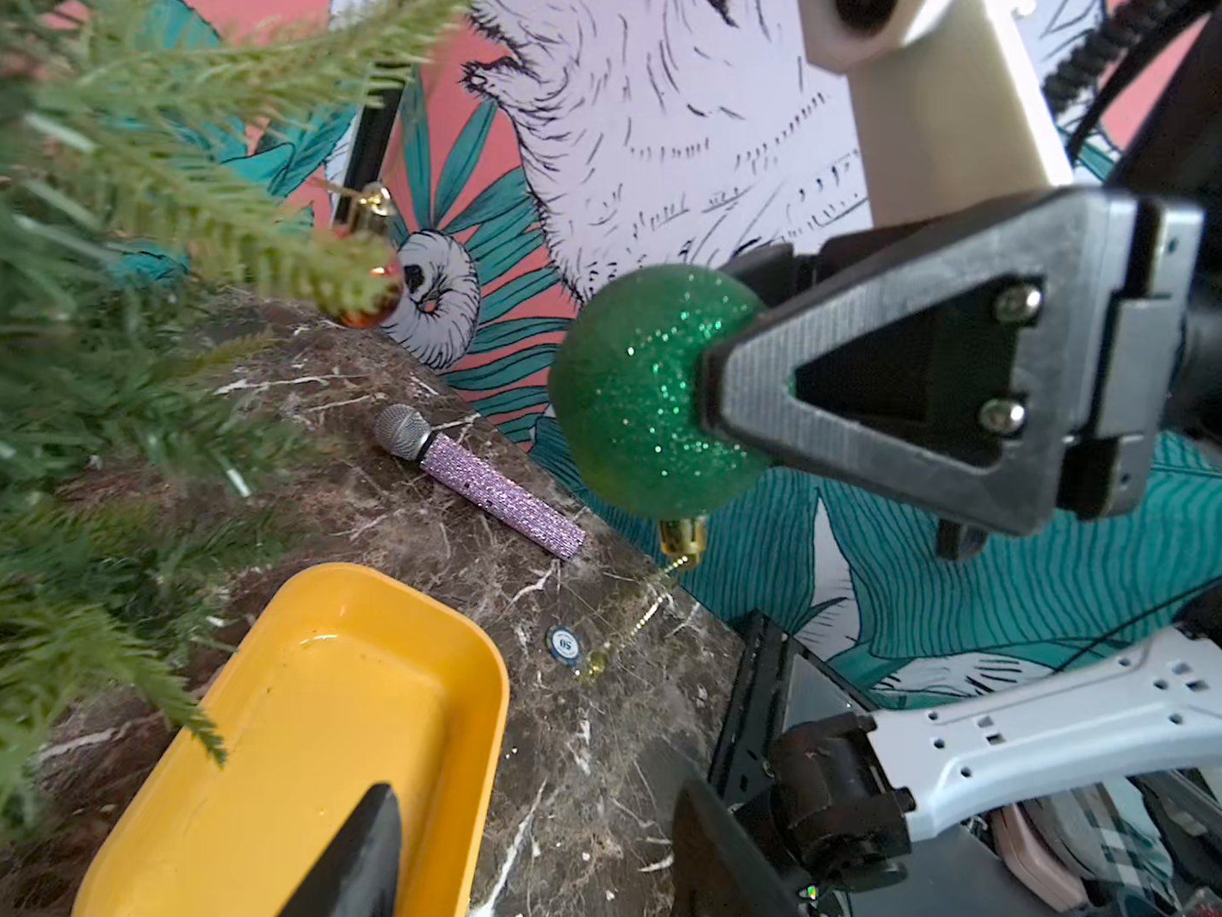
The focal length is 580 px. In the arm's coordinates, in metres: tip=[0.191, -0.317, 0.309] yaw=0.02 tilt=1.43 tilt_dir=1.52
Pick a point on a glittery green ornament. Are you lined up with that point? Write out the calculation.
Glittery green ornament: at (654, 466)
Spot straight below the gripper: below the picture
Error right in the picture ~ 0.009 m
Error up in the picture ~ 0.052 m
Picture right, in the arm's axes = (cos(yaw), sin(yaw)) = (cos(0.02), sin(0.02)) = (1.000, 0.020)
Picture up, in the arm's axes = (-sin(yaw), cos(yaw)) = (-0.020, 1.000)
Move = error right * picture right + error up * picture up = 0.009 * (1.000, 0.020) + 0.052 * (-0.020, 1.000) = (0.008, 0.052) m
New position = tip + move = (0.191, -0.317) + (0.008, 0.052) = (0.199, -0.265) m
Distance to move = sqrt(0.008**2 + 0.052**2) = 0.053 m
Lined up (within 0.02 m)? 0.053 >= 0.02, so no
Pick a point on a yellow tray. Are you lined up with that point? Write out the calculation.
Yellow tray: at (361, 688)
Spot straight below the gripper: below the picture
Error right in the picture ~ 0.003 m
Error up in the picture ~ 0.202 m
Picture right, in the arm's axes = (cos(yaw), sin(yaw)) = (cos(0.02), sin(0.02)) = (1.000, 0.020)
Picture up, in the arm's axes = (-sin(yaw), cos(yaw)) = (-0.020, 1.000)
Move = error right * picture right + error up * picture up = 0.003 * (1.000, 0.020) + 0.202 * (-0.020, 1.000) = (-0.001, 0.202) m
New position = tip + move = (0.191, -0.317) + (-0.001, 0.202) = (0.190, -0.115) m
Distance to move = sqrt((-0.001)**2 + 0.202**2) = 0.202 m
Lined up (within 0.02 m)? 0.202 >= 0.02, so no
